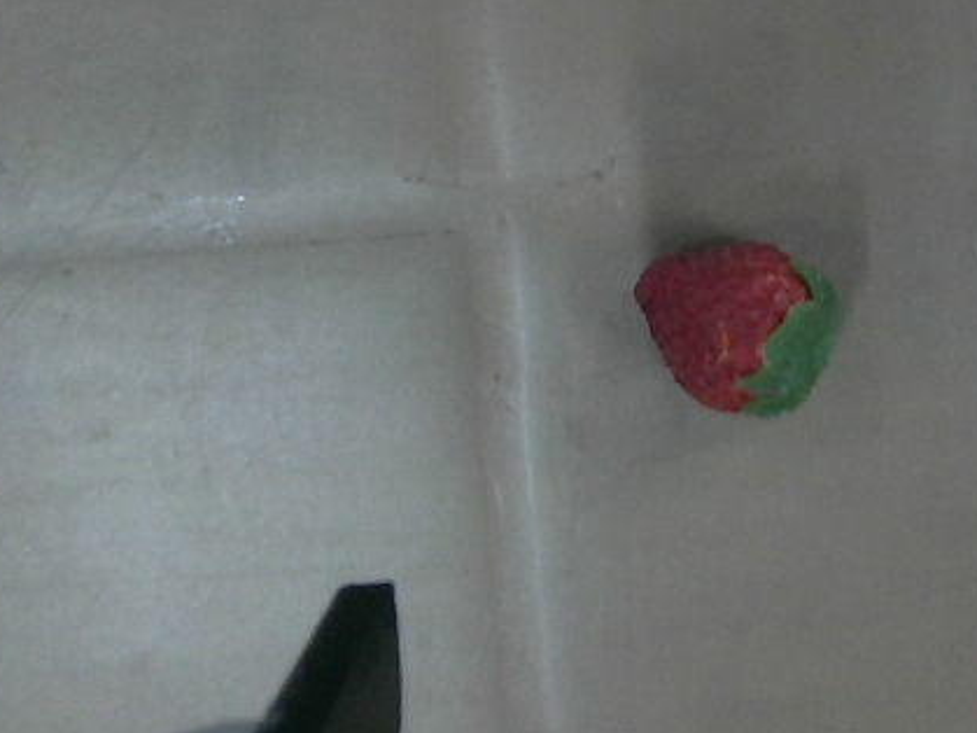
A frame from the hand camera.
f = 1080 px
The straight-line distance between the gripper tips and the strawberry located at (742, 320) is 46 millimetres.
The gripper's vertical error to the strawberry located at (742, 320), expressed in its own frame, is 38 millimetres up.
